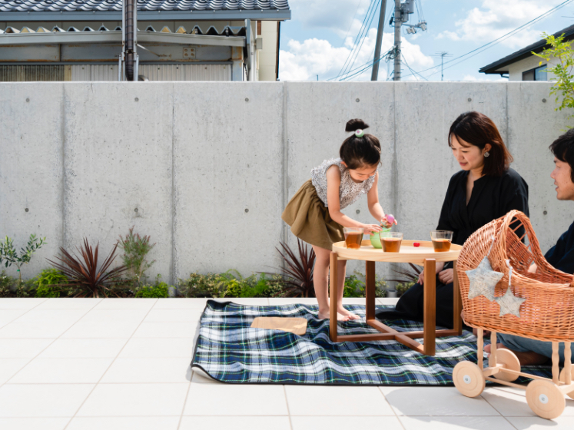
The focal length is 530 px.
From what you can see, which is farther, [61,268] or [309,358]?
[61,268]

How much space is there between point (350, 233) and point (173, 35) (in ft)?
15.5

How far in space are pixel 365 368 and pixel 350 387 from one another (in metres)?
0.23

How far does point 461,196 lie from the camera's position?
3278mm

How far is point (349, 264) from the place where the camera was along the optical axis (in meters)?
4.87

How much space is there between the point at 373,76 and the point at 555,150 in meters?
12.5

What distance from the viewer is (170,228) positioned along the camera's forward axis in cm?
482

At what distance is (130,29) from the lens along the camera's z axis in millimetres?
6225

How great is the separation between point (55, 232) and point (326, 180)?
2810 millimetres

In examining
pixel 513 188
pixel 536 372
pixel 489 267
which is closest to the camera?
pixel 489 267

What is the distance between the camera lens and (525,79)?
12698 millimetres

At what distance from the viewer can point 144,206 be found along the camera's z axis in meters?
4.81

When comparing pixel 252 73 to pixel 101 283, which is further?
pixel 252 73

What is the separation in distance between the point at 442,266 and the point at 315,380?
1.22m

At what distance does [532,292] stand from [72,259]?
12.5 ft

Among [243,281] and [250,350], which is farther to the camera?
[243,281]

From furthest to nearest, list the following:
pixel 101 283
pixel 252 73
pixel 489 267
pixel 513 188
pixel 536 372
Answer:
pixel 252 73 → pixel 101 283 → pixel 513 188 → pixel 536 372 → pixel 489 267

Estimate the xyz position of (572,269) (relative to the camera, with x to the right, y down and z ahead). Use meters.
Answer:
(1.15, 0.22, 2.17)

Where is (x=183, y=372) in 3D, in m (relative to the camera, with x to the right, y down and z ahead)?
(-0.50, 0.76, 2.58)

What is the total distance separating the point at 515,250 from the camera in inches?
87.2

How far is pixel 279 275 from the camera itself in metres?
4.77

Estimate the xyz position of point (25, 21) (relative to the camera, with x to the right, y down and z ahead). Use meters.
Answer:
(-3.69, -2.74, 7.48)

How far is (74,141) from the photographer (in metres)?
4.79
